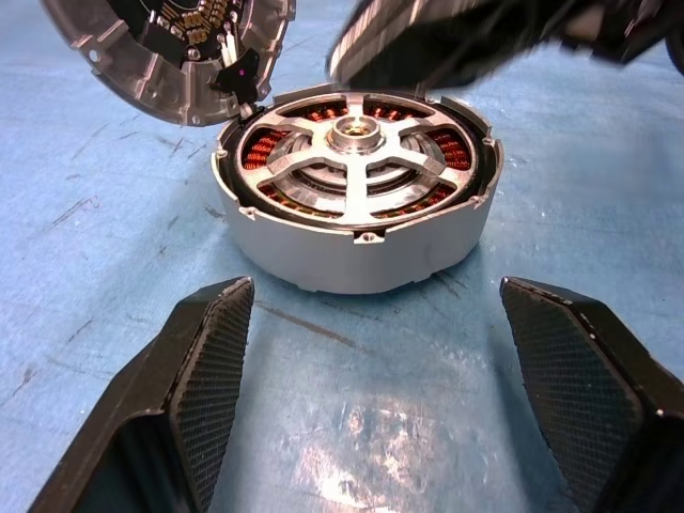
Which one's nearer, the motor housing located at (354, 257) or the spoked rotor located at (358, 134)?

The motor housing

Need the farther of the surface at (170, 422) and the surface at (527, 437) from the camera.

The surface at (527, 437)

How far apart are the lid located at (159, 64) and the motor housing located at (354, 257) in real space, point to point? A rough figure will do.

8 centimetres

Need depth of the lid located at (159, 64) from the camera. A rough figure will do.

13 centimetres

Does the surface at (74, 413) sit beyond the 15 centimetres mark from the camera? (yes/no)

No

